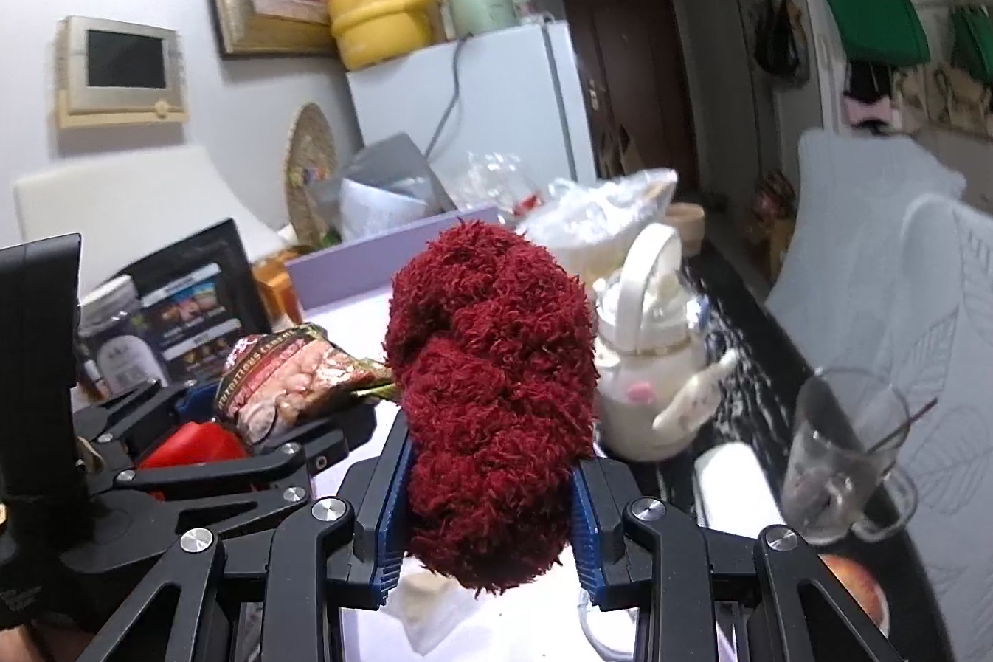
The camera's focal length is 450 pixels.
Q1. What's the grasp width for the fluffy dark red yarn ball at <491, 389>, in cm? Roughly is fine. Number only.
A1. 5

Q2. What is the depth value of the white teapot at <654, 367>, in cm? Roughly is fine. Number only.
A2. 32

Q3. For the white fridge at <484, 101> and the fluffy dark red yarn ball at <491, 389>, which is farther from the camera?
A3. white fridge

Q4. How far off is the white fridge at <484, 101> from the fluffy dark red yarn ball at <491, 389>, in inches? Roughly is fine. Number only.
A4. 37

